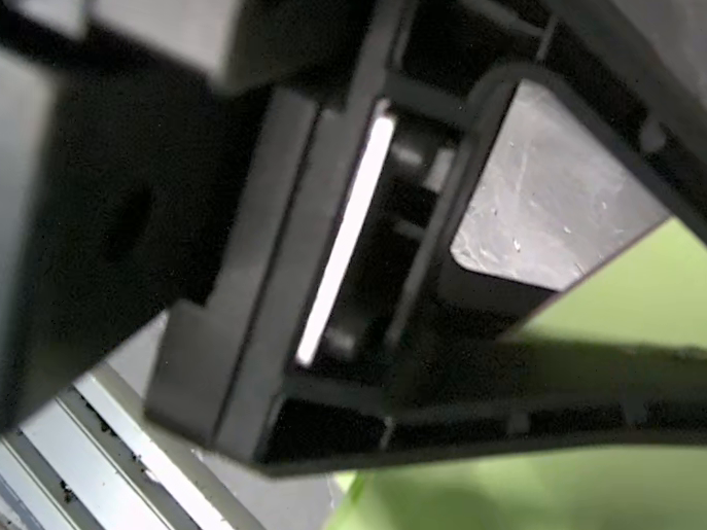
The scene depth at the surface at (621, 254) is 8.4 centimeters.
The scene depth at the surface at (405, 202) is 7.4 centimeters.
The scene depth at the surface at (294, 230) is 7.1 centimeters.
